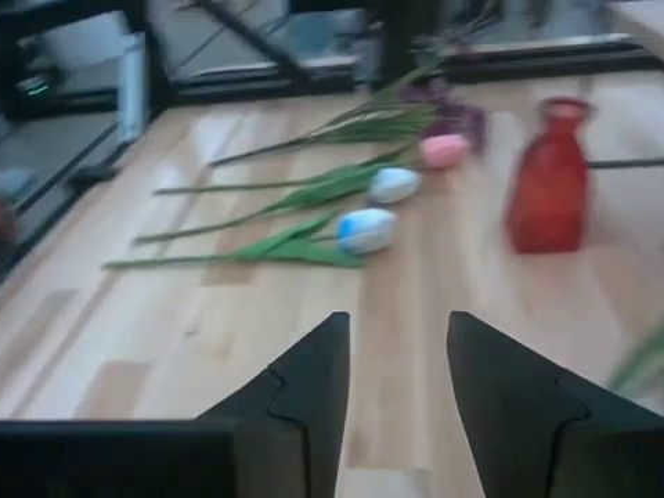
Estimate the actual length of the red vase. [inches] approximately 4.5 in
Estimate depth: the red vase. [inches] approximately 13.2 in
